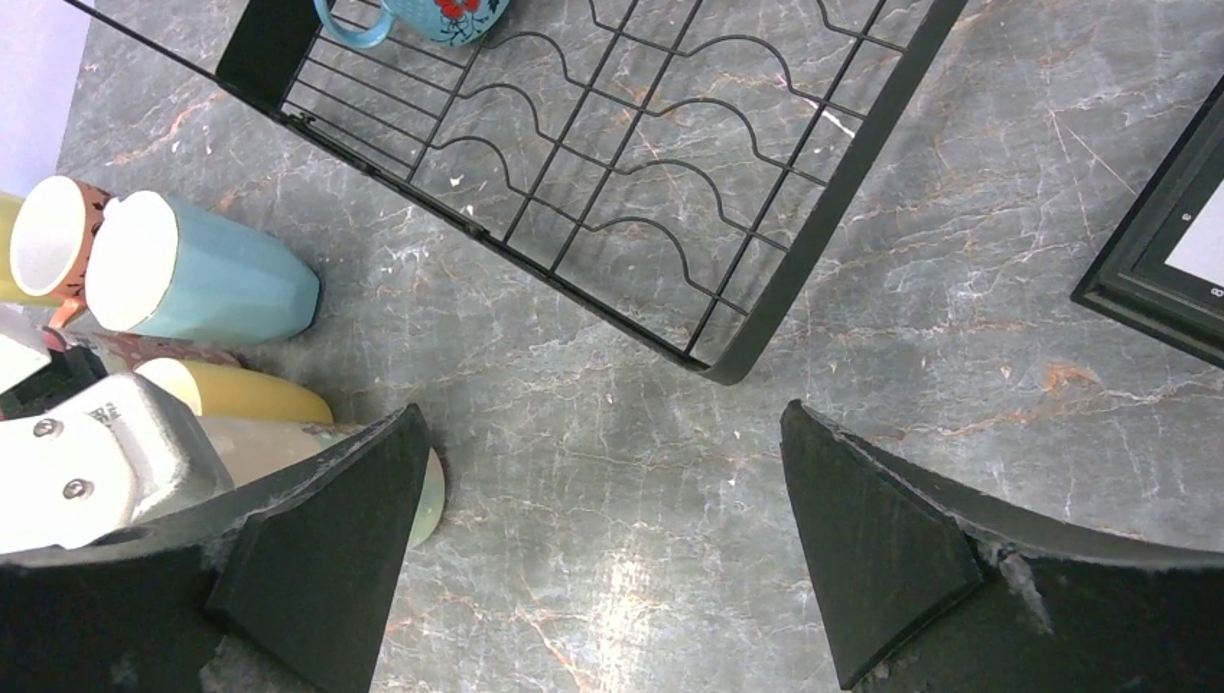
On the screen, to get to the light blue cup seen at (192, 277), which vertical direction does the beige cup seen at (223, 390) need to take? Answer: up
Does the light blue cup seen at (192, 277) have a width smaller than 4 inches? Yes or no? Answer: yes
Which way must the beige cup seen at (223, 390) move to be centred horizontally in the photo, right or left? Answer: right
